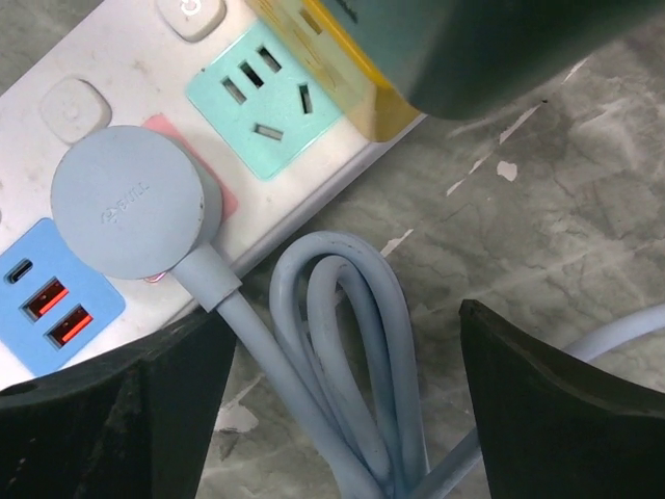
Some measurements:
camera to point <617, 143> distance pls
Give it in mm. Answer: 143
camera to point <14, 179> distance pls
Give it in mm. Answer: 128
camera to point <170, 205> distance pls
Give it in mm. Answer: 108
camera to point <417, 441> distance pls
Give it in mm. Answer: 135
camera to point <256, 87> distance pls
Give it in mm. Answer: 122
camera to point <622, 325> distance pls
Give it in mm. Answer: 146
